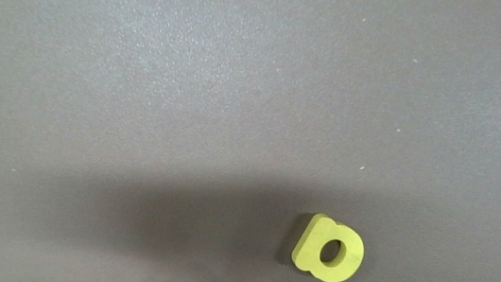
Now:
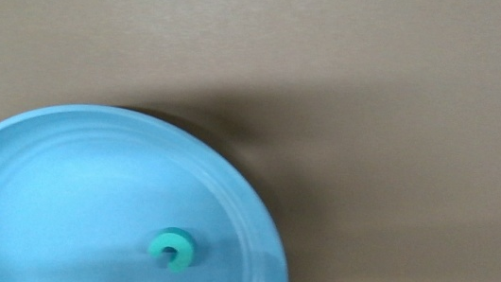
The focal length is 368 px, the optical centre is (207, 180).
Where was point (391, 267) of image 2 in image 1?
out of view
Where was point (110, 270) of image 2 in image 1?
out of view
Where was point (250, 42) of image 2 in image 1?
out of view
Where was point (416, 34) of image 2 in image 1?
out of view
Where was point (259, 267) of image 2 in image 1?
out of view
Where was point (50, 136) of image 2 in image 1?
out of view
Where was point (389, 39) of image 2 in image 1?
out of view
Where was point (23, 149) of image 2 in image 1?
out of view
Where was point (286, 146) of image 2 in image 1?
out of view
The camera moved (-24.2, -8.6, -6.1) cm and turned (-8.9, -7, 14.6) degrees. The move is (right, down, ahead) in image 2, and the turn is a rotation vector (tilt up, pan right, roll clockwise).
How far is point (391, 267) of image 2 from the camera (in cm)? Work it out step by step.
In image 1: out of view, so can't triangulate
Estimated depth ≈ 21.1 cm
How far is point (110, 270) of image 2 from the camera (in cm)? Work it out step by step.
In image 1: out of view, so can't triangulate
Estimated depth ≈ 21.5 cm
